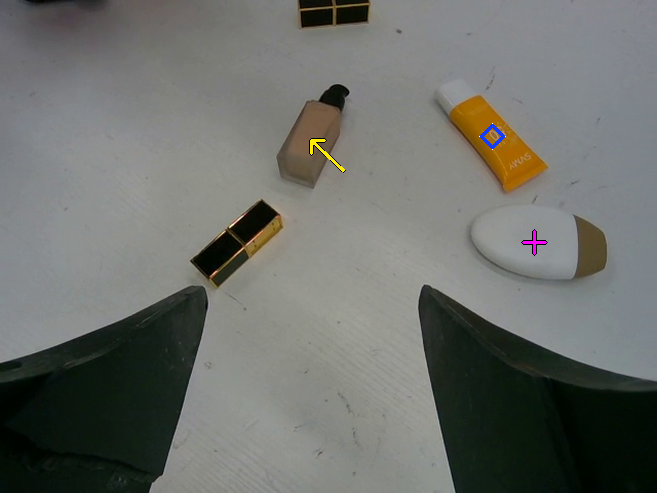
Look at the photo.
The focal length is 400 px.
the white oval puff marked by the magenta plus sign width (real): 3.0 inches
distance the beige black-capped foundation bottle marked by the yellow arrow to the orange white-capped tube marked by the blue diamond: 6.2 inches
